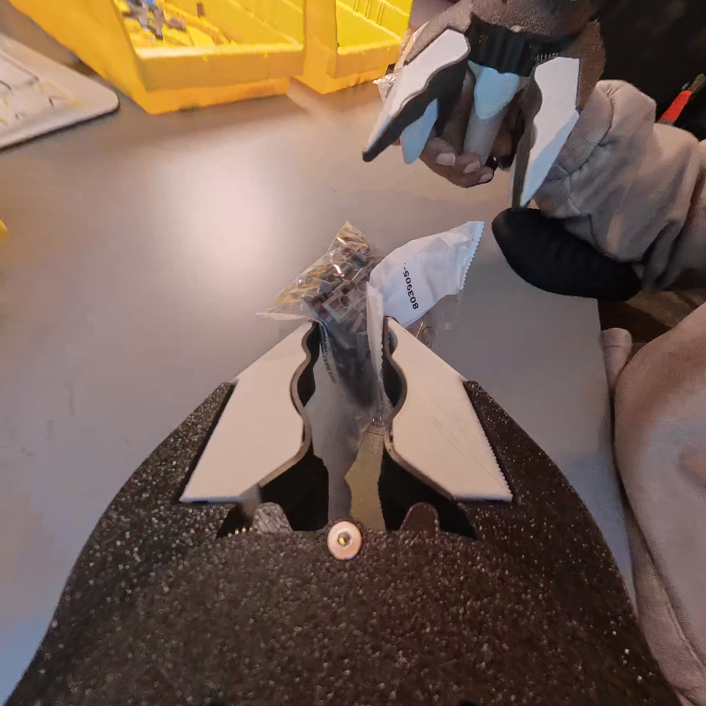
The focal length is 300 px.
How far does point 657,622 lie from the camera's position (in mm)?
169

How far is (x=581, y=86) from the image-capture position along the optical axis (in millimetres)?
168

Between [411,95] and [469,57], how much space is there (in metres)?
0.067

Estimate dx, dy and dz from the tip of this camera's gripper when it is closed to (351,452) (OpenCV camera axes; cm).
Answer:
(-0.1, 7.4, 2.6)

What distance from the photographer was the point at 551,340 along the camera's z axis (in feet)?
0.906

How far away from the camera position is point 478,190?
39.5 centimetres

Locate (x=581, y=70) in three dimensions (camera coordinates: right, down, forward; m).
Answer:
(0.131, -0.163, 0.171)

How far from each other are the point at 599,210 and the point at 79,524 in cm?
46.2

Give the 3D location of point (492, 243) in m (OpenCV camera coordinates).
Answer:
(0.159, -0.124, 0.336)

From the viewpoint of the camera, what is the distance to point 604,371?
0.273 m

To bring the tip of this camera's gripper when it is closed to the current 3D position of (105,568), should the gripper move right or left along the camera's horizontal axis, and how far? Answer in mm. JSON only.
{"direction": "left", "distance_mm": 43}

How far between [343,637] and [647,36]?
1.366 meters

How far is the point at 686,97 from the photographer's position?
1534mm

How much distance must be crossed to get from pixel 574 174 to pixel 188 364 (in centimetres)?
36.8

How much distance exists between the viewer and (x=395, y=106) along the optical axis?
0.576ft

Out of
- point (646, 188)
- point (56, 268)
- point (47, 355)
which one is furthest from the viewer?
point (646, 188)

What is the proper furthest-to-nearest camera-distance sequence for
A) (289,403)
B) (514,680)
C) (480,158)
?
(480,158), (289,403), (514,680)

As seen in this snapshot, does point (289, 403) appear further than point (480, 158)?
No

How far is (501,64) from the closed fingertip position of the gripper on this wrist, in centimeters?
20.3

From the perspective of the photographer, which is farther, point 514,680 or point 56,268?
point 56,268

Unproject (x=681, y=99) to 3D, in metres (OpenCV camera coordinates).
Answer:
(1.706, -1.316, 1.540)

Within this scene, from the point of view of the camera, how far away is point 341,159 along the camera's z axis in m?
0.345

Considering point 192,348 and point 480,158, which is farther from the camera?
point 480,158

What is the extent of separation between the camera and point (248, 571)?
1.89 inches

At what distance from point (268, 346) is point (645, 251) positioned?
1.337ft

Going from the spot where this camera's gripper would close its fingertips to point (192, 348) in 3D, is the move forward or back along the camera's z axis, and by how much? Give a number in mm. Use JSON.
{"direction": "forward", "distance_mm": 34}

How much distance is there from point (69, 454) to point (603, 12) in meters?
1.507
